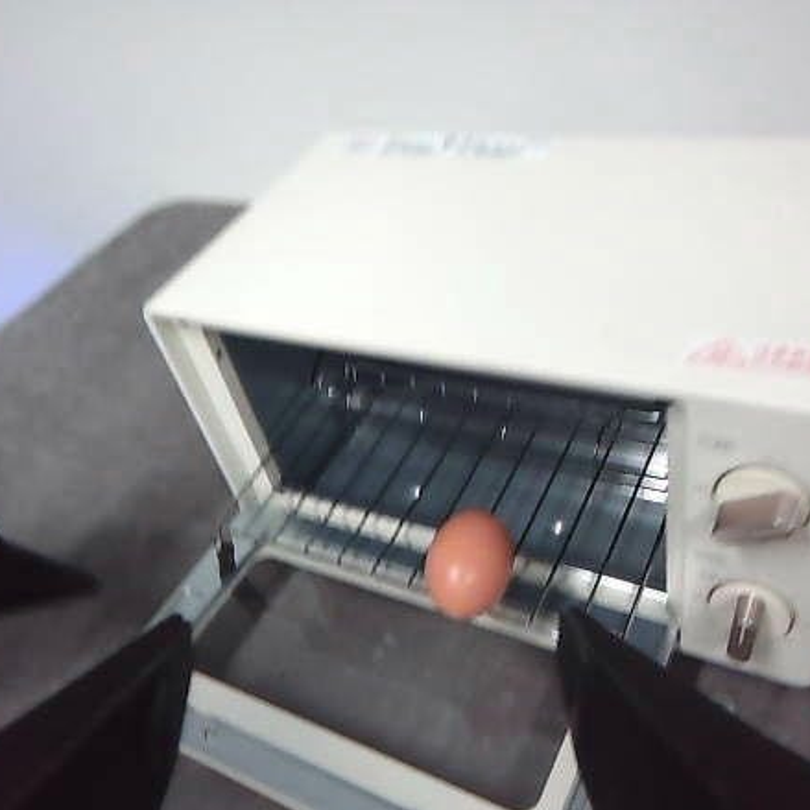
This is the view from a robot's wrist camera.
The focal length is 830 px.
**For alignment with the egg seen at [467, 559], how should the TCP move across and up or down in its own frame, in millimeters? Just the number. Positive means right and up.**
(48, -140)

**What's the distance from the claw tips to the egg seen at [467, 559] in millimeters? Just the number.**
308

